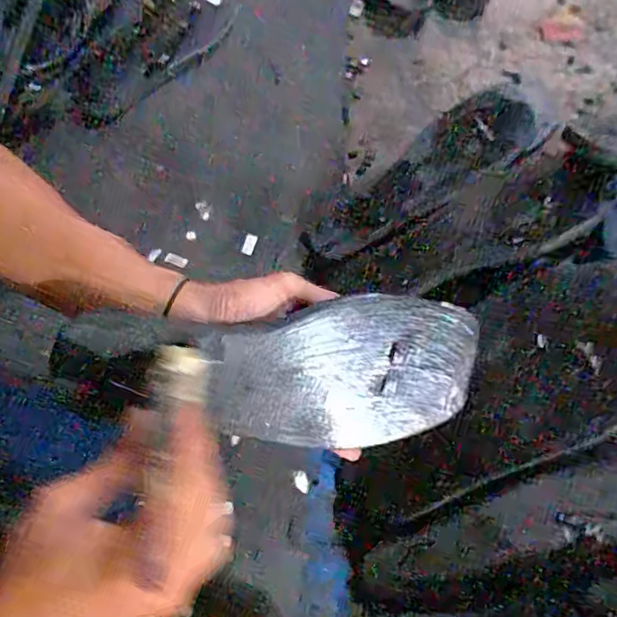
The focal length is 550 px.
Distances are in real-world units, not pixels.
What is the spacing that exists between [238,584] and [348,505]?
4.99 inches

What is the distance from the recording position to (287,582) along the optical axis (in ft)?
1.57

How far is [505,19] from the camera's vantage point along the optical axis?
83.1 cm

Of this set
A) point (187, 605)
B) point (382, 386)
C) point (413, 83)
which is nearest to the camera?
point (187, 605)

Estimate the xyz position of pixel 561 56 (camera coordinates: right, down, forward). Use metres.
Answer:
(0.341, -0.336, 0.836)

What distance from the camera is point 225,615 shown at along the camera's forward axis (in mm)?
462

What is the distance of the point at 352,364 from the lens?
318 mm

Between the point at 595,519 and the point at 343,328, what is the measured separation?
26.0 centimetres

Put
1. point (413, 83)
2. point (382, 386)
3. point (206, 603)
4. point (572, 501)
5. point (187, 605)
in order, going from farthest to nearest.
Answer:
point (413, 83), point (206, 603), point (572, 501), point (382, 386), point (187, 605)

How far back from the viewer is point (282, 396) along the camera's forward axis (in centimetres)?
30.7

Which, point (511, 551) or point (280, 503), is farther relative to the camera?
point (280, 503)

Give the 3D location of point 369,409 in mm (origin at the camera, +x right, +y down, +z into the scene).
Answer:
(36, 62, 325)

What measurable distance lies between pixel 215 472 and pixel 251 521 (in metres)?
0.25

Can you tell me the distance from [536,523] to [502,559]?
0.146 ft

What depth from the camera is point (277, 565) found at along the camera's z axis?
48.4 centimetres

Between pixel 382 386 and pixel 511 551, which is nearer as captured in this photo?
pixel 382 386

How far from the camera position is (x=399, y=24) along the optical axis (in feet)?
2.81

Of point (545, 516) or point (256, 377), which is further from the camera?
point (545, 516)

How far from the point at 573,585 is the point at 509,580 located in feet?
0.15

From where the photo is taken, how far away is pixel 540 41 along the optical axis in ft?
2.78

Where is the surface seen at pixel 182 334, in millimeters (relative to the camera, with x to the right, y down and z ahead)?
(-71, 15, 299)

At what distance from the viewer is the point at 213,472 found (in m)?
0.28

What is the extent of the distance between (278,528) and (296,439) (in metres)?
0.22
